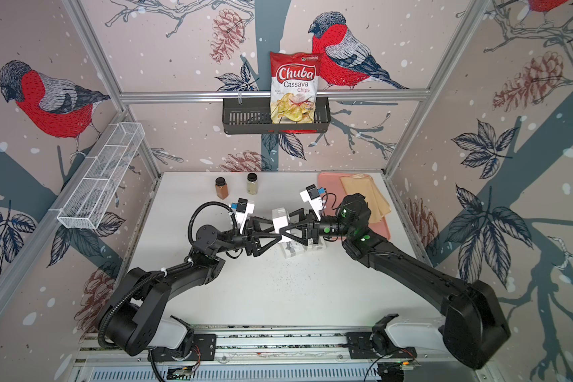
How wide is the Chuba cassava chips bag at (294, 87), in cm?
16.4
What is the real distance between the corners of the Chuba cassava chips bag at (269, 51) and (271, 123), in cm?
24.0
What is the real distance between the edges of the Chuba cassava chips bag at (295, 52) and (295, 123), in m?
0.242
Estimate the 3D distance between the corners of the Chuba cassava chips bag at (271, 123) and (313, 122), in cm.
15.5
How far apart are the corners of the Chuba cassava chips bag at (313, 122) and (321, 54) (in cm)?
23.0
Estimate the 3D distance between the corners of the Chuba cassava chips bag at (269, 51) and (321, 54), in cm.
18.0
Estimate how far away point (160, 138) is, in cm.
112.2
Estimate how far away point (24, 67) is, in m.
0.595
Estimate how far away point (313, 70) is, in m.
0.847
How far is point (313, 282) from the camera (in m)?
0.883
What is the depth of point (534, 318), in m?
0.600
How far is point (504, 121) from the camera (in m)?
0.657
